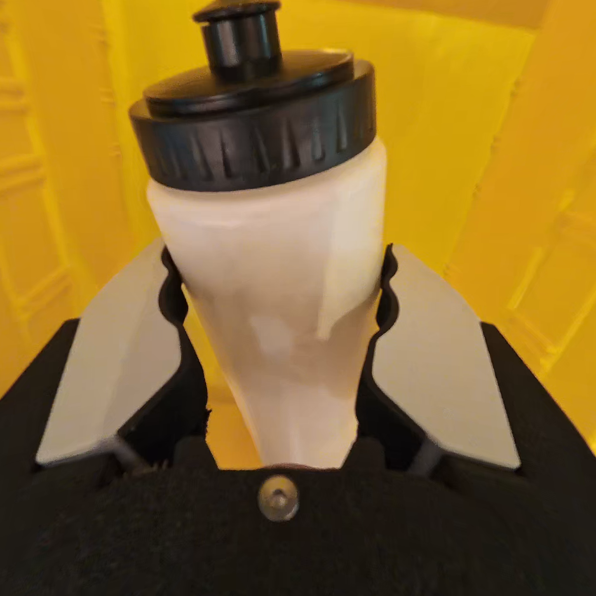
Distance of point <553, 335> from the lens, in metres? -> 0.135
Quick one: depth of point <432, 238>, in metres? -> 0.189
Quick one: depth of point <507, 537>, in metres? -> 0.051
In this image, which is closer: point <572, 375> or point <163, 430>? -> point <163, 430>
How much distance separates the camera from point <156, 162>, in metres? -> 0.075
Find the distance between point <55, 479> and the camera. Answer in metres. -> 0.056
